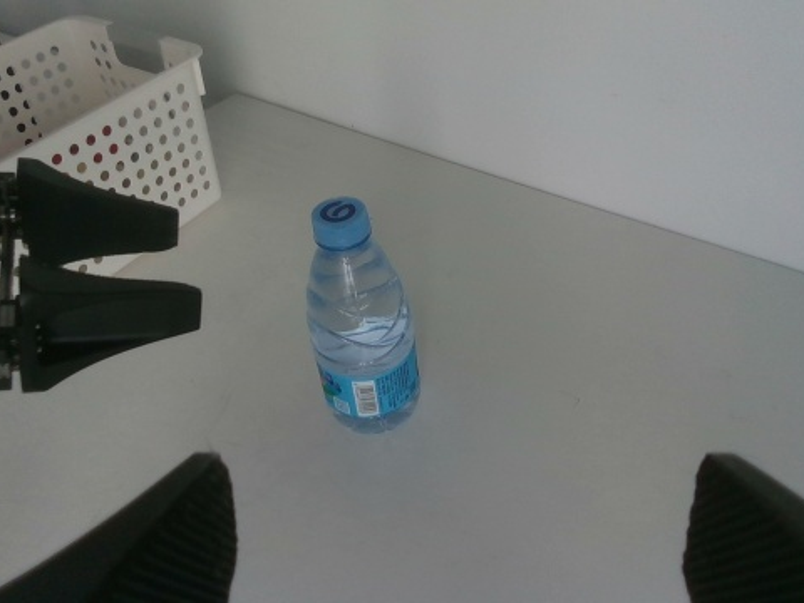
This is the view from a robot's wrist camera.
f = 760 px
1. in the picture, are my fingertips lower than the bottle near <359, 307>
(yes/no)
yes
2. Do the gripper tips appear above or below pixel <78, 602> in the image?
above
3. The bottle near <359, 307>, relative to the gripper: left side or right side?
left
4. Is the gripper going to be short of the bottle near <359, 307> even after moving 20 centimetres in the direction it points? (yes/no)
yes
